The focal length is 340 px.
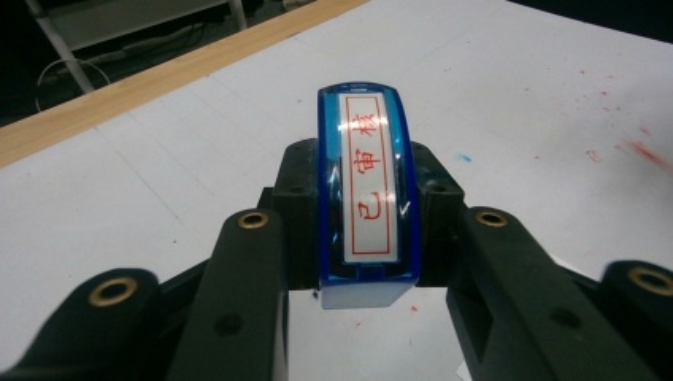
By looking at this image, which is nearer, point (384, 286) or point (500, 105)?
point (384, 286)

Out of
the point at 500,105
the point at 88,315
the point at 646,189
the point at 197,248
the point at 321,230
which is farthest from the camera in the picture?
the point at 500,105

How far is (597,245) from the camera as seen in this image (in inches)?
8.92

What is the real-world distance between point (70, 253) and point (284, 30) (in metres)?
0.362

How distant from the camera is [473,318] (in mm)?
75

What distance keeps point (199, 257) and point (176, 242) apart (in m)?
0.022

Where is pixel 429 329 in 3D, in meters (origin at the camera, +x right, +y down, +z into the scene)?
(0.053, 0.078, 0.193)

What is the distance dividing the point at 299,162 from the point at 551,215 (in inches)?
8.66

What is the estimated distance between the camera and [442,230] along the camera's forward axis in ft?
0.285

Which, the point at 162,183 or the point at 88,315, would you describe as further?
the point at 162,183

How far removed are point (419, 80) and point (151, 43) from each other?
60.96 inches

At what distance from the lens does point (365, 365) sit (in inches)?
7.13

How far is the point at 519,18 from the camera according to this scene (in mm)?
450

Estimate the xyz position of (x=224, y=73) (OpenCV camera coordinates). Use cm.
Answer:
(-12.0, -12.6, 37.2)

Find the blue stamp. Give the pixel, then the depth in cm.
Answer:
[365, 191], 8.8 cm

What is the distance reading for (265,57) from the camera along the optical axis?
392 mm

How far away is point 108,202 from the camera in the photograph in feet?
0.841

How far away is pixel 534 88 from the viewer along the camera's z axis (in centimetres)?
34.5
